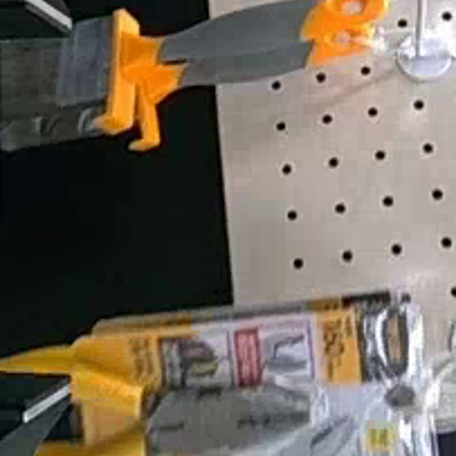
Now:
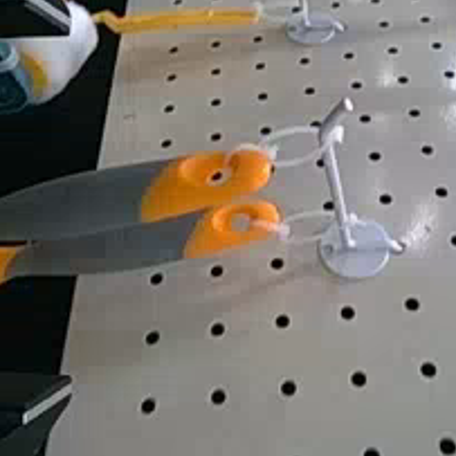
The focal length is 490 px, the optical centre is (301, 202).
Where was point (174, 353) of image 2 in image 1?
[297, 136]
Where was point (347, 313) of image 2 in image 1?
[418, 104]
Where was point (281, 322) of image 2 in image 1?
[372, 112]
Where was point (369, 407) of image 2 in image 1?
[435, 165]
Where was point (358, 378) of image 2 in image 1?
[427, 148]
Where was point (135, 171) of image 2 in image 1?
[293, 6]
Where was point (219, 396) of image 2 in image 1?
[333, 162]
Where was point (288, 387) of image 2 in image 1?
[380, 154]
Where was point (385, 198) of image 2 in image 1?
[446, 15]
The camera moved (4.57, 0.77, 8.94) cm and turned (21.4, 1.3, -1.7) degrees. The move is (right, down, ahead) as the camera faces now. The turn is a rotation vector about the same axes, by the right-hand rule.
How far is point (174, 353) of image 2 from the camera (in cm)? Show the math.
In image 1: (297, 136)
Lens distortion: small
Without the rotation = (297, 136) rotated by (-21.4, -1.3, 1.7) degrees = (285, 321)
Disparity in x = 285 − 174 = 111 px
Pixels from centre = 285 − 301 = -16 px
Depth = (focal length × move right − pixels from centre × move ahead) ÷ disparity = (490 × 4.57 − (-16) × 8.94) ÷ 111 = (2239.3 − (-143.04)) ÷ 111 = 2382.34 ÷ 111 = 21.5 cm
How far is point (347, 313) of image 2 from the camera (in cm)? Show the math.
In image 1: (418, 104)
Lens distortion: small
Without the rotation = (418, 104) rotated by (-21.4, -1.3, 1.7) degrees = (406, 293)
Disparity in x = 406 − 347 = 59 px
Pixels from centre = 406 − 301 = 105 px
Depth = (focal length × move right − pixels from centre × move ahead) ÷ disparity = (490 × 4.57 − 105 × 8.94) ÷ 59 = (2239.3 − 938.7) ÷ 59 = 1300.6 ÷ 59 = 22.0 cm
